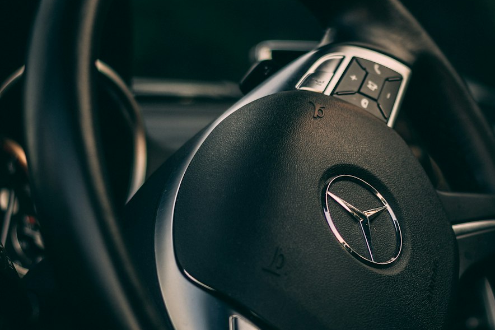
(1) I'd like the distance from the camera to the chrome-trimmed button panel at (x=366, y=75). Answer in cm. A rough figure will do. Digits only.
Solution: 69
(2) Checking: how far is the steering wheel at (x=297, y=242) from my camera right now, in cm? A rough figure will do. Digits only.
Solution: 58
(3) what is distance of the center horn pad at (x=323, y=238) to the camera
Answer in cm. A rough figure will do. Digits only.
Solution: 59
